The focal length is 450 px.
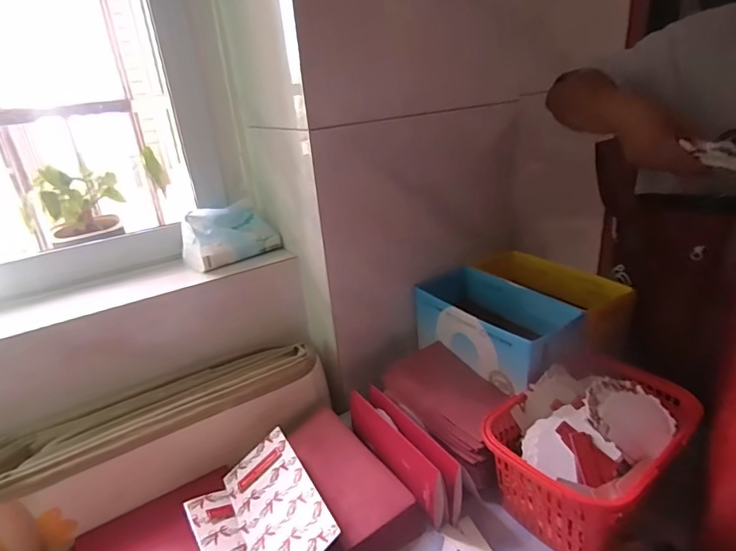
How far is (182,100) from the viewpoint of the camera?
2.147 ft

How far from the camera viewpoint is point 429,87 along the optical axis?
2.113 ft

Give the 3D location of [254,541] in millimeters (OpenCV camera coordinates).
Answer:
(-115, 270, 458)

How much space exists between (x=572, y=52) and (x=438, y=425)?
3.286 feet

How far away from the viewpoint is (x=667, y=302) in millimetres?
591

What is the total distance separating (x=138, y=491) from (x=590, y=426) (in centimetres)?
52.1

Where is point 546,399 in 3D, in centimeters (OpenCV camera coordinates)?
(20.5, 14.2, 51.9)

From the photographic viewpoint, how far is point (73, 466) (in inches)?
19.31

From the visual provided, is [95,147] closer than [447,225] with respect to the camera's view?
No

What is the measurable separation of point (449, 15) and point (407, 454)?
0.568 metres

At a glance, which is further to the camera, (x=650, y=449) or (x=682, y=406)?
(x=682, y=406)

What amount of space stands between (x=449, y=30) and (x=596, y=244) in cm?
77.4

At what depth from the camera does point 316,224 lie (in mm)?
598

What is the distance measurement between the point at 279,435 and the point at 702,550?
0.455m

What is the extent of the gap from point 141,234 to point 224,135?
352 millimetres

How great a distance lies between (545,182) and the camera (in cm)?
123.2

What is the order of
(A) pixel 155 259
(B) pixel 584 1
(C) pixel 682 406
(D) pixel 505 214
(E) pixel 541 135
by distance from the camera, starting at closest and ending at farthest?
(C) pixel 682 406 < (D) pixel 505 214 < (A) pixel 155 259 < (B) pixel 584 1 < (E) pixel 541 135

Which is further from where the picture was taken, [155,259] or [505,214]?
[155,259]

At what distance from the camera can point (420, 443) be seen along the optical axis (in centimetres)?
50.8

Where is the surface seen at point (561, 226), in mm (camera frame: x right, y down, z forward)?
(537, -136, 1253)

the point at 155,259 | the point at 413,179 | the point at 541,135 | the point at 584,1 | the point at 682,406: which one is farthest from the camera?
the point at 541,135

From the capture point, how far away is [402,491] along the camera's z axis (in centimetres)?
50.2

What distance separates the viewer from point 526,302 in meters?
0.647
